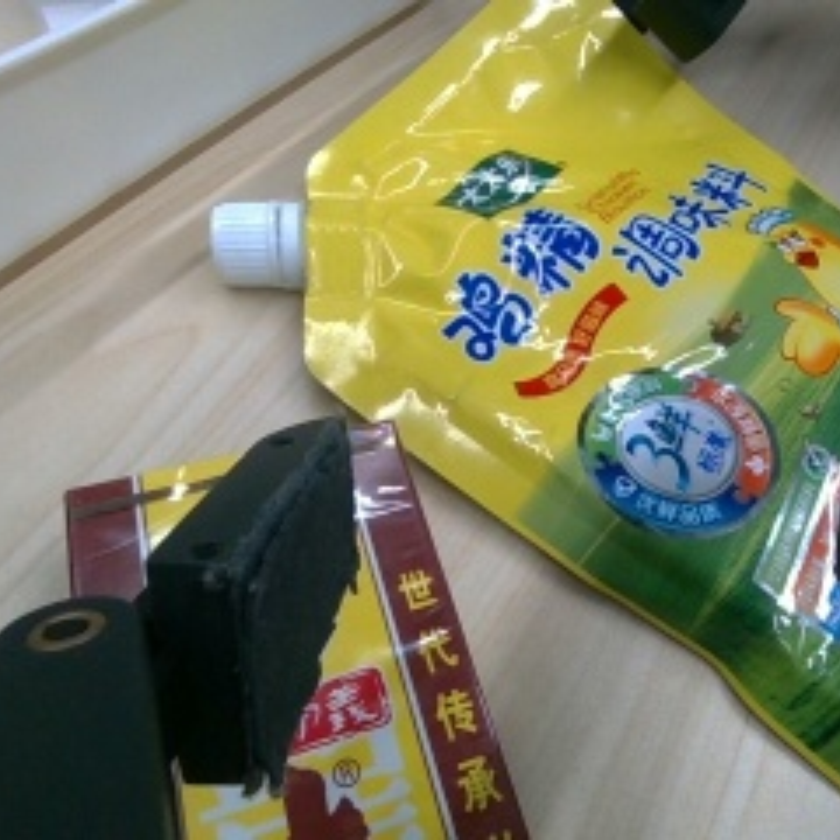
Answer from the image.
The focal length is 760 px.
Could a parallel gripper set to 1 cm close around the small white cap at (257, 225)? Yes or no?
No
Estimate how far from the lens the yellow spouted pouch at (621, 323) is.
Approx. 17.9 cm
